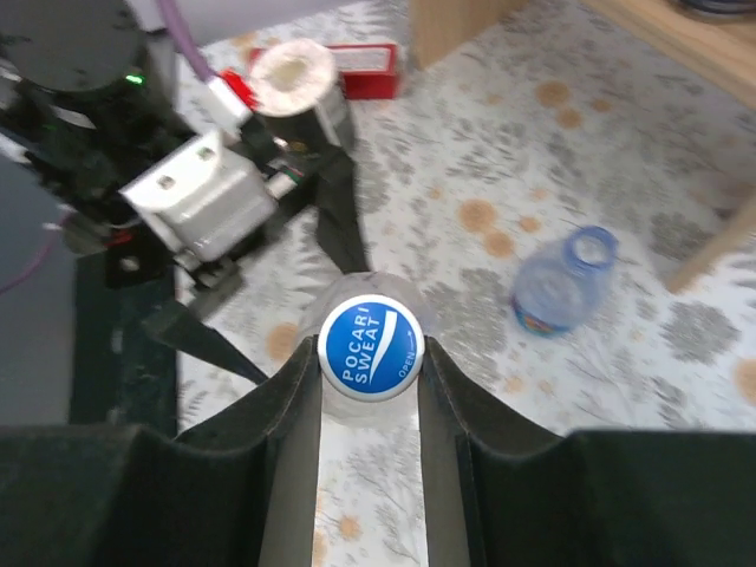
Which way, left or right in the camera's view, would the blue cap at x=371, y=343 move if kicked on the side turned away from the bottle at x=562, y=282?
right
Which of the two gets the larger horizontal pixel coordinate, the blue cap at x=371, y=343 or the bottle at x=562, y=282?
the bottle
